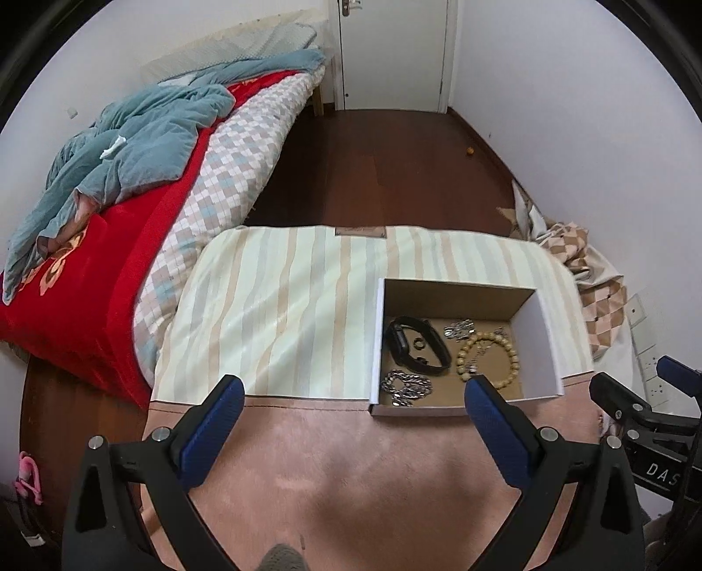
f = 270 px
> the surface at (310,70) vs the surface at (179,274), which is further away
the surface at (310,70)
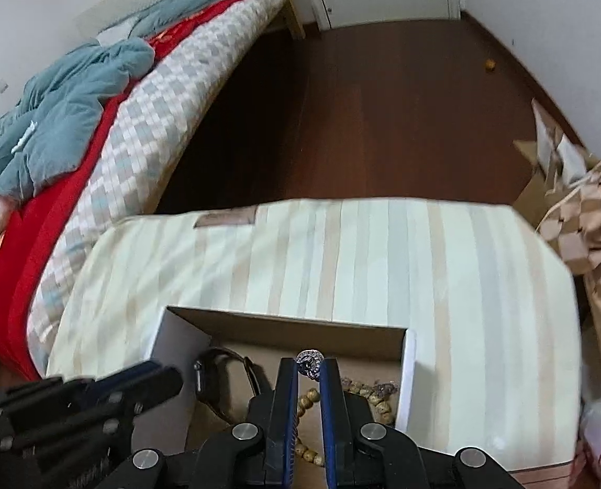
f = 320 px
> the surface at (257,65) vs the surface at (299,194), which is further away
the surface at (257,65)
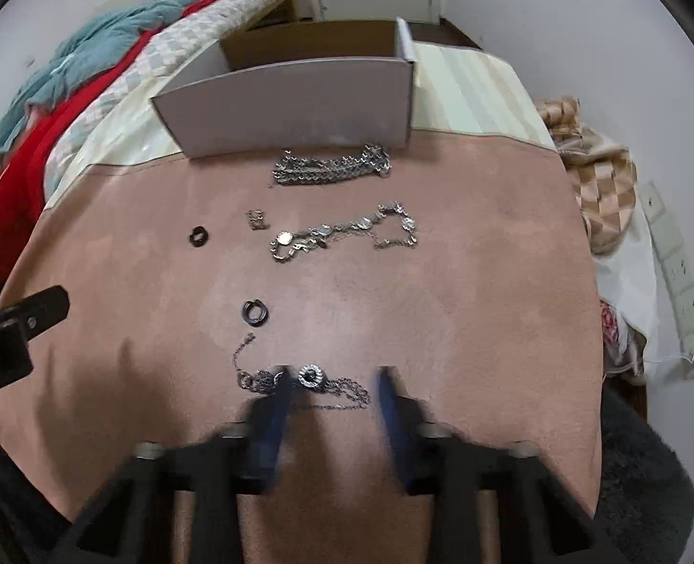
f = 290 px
> the surface at (432,247) vs the surface at (215,164), which is further away
the surface at (215,164)
